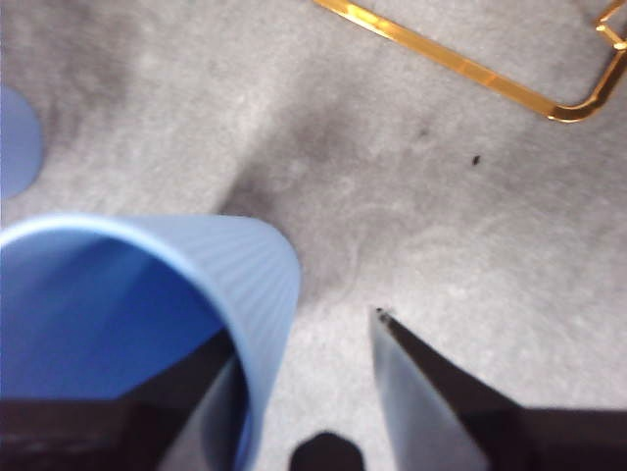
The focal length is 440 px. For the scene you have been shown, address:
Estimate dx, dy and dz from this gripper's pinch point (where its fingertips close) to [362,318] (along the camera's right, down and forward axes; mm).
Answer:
(19, 13, 67)

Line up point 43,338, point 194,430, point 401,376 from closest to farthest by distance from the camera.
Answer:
point 194,430
point 401,376
point 43,338

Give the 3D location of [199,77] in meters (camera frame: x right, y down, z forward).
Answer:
(-0.054, -0.069, 0.195)

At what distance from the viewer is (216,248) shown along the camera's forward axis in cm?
12.1

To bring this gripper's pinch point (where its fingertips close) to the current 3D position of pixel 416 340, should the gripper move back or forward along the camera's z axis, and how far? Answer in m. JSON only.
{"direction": "back", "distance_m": 0.025}

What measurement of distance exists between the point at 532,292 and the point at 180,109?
0.567 feet

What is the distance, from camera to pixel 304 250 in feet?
0.66

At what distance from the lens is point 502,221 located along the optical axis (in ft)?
0.61

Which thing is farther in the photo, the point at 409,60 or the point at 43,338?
the point at 409,60

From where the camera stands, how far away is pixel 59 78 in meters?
0.21

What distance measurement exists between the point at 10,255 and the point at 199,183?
0.335ft

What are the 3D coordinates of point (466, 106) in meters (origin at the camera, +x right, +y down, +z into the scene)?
(0.059, -0.052, 0.179)

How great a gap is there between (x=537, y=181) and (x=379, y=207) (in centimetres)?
6.4

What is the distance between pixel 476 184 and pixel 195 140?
124 millimetres

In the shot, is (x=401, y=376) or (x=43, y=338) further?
(x=43, y=338)

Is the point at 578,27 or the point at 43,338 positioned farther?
the point at 578,27

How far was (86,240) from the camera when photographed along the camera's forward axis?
133mm

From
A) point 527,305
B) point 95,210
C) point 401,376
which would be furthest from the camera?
point 95,210

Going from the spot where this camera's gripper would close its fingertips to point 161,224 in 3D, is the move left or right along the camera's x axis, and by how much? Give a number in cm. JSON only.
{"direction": "left", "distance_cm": 4.5}

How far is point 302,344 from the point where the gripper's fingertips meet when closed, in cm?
7.9

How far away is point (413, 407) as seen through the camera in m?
0.10

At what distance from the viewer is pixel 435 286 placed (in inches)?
7.62

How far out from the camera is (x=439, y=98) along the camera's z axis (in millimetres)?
180

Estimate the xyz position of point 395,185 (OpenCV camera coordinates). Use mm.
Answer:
(32, -21, 189)

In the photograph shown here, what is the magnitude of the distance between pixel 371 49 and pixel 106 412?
0.17m

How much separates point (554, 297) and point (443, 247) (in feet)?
0.17

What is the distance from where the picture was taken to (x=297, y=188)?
0.20 m
